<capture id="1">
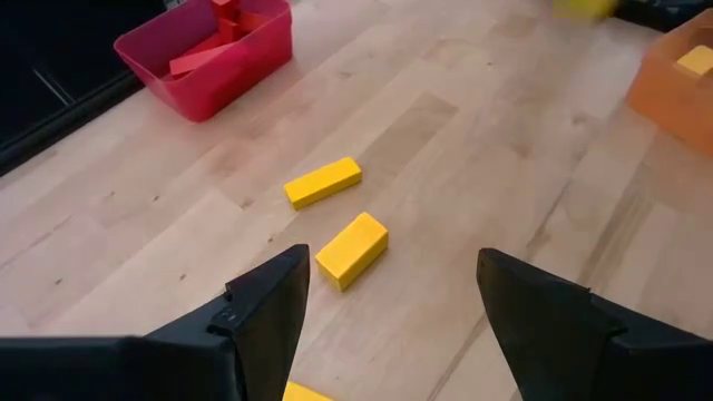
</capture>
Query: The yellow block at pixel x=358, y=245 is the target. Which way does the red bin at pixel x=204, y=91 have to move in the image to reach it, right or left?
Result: Right.
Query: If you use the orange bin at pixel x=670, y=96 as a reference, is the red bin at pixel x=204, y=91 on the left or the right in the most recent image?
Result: Left.
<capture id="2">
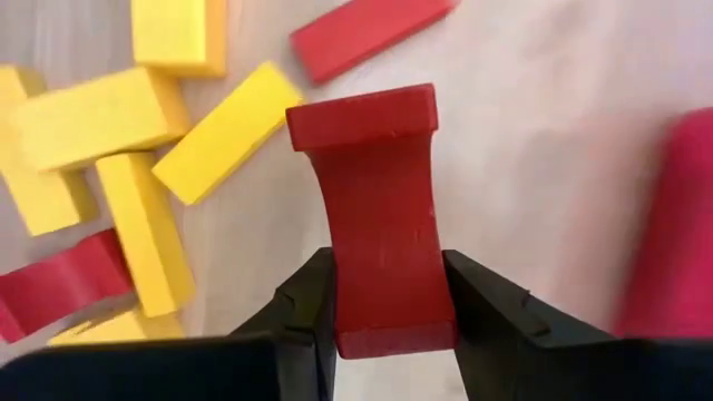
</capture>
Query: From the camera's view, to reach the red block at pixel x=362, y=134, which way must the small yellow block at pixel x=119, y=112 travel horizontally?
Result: Right.
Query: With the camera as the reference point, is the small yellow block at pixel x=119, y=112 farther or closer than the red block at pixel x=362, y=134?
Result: Farther.
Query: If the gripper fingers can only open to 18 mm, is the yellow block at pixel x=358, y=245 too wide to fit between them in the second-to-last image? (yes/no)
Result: Yes.
